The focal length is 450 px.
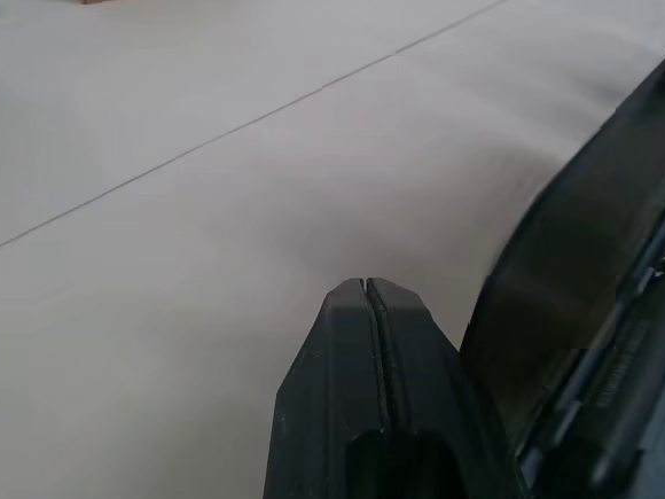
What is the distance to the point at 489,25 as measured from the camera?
0.334 metres

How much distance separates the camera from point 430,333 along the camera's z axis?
7.0cm

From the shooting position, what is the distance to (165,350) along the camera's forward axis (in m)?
0.136

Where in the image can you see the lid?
(574,280)

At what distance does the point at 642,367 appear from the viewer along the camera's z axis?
0.109 metres

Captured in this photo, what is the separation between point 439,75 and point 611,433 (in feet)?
0.755

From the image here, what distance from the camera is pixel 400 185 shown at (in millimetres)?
201

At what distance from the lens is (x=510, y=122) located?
0.245 meters

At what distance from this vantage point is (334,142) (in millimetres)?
220

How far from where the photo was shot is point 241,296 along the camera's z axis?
0.152 m

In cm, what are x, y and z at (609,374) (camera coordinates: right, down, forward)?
(6.6, 3.0, 10.7)

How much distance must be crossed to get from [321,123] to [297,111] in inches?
0.60

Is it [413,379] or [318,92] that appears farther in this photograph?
[318,92]

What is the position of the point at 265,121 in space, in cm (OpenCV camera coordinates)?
(-3.4, -6.4, 22.8)

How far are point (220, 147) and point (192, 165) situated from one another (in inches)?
0.71

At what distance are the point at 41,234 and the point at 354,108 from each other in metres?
0.159

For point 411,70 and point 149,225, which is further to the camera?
point 411,70

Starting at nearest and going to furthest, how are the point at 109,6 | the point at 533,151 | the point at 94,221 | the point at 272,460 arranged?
the point at 272,460, the point at 94,221, the point at 533,151, the point at 109,6
